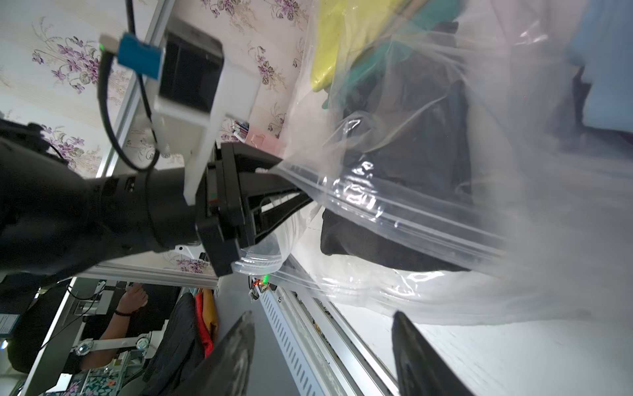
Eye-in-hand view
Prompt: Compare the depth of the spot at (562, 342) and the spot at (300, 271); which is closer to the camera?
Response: spot at (562, 342)

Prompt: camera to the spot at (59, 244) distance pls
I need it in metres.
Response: 0.141

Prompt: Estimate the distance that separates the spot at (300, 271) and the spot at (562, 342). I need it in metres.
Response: 0.333

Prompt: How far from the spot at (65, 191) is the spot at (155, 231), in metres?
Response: 0.052

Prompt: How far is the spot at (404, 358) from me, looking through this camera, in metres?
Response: 0.084

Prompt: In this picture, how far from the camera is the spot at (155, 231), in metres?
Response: 0.165

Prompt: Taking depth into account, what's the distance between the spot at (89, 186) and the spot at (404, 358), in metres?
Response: 0.214

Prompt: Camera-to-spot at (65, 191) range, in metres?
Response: 0.134

